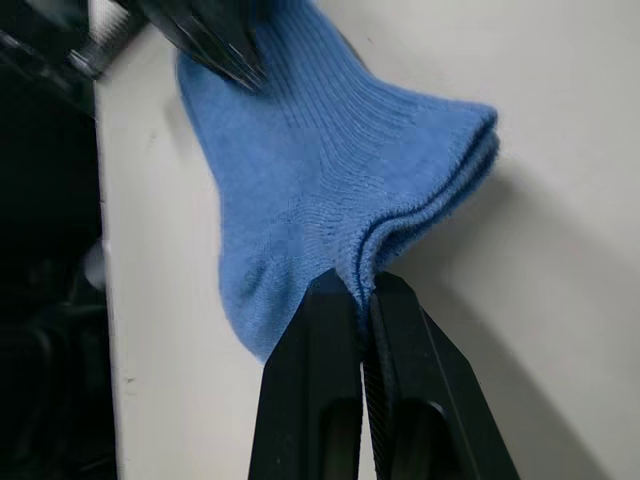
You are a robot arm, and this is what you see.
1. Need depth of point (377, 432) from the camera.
0.067 m.
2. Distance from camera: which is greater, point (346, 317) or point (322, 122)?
Point (322, 122).
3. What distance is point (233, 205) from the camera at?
0.155 m.
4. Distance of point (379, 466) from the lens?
0.069 m.
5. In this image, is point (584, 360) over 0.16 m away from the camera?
No.
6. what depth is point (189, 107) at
0.201 m.
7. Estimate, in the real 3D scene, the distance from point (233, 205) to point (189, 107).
0.079 m.
